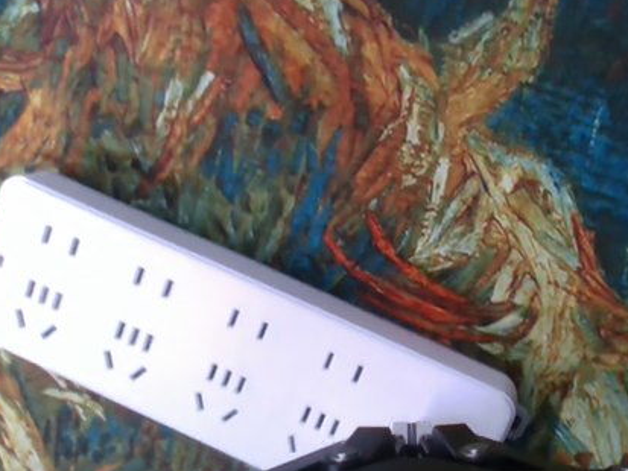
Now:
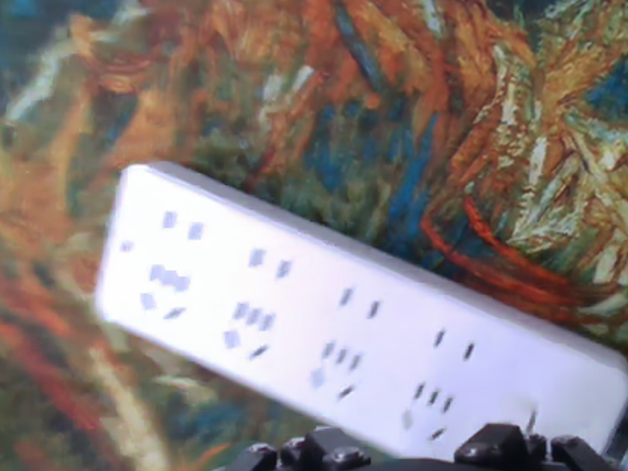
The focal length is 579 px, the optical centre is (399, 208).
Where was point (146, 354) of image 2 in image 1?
[31, 368]
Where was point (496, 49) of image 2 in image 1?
[401, 69]
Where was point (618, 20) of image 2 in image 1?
[517, 49]
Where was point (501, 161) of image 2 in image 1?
[404, 180]
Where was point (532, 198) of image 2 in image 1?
[434, 217]
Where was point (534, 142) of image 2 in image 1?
[437, 162]
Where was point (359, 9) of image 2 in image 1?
[265, 20]
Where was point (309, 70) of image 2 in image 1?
[211, 77]
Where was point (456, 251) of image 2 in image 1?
[359, 267]
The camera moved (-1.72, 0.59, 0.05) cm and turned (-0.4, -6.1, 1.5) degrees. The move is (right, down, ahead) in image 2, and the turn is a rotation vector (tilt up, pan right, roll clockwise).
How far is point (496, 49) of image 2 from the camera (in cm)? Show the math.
Match in image 1: (401, 69)
Lens distortion: small
With the camera's turn undone = (401, 69) rotated by (0.4, 6.1, -1.5) degrees = (459, 63)
Parallax in x = 459 - 496 = -37 px
Pixels from centre = 459 - 399 = 60 px
Depth = (focal length × move right - pixels from centre × move ahead) / parallax = (579 × (-1.72) - 60 × 0.05) / (-37) = (-995.88 - 3) / (-37) = -998.88 / (-37) = 27.0 cm
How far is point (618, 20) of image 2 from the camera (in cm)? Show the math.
Match in image 1: (517, 49)
Lens distortion: small
With the camera's turn undone = (517, 49) rotated by (0.4, 6.1, -1.5) degrees = (579, 36)
Parallax in x = 579 - 618 = -39 px
Pixels from centre = 579 - 399 = 180 px
Depth = (focal length × move right - pixels from centre × move ahead) / parallax = (579 × (-1.72) - 180 × 0.05) / (-39) = (-995.88 - 9) / (-39) = -1004.88 / (-39) = 25.8 cm
